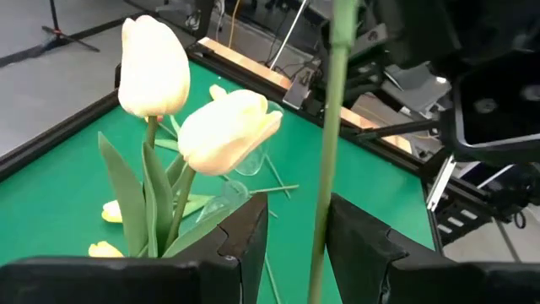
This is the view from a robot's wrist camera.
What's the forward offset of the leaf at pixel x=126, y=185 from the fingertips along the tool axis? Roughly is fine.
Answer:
0.03m
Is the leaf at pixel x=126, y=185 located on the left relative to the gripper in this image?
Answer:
Yep
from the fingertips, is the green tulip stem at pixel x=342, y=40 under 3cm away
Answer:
Nope
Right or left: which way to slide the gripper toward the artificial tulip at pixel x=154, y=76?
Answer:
Left
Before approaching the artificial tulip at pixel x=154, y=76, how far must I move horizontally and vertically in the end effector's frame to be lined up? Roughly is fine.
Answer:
Left by 0.06m; up by 0.05m
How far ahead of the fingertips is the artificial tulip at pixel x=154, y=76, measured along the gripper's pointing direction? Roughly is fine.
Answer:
0.03m
